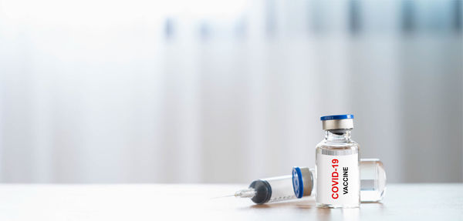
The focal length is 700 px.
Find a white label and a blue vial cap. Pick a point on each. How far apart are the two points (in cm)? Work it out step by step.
White label: at (338, 179), depth: about 42.9 cm
Blue vial cap: at (336, 117), depth: about 43.1 cm
Gap across the image: about 3.8 cm
Depth gap = 43.1 - 42.9 = 0.2 cm
Total distance = sqrt(gap across the image^2 + depth gap^2) = sqrt(3.8^2 + 0.2^2) = 3.8 cm
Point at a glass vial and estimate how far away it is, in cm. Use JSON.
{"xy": [337, 165], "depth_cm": 43.0}
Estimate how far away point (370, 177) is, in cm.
47.0
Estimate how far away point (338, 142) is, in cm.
44.1
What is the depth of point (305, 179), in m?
0.471
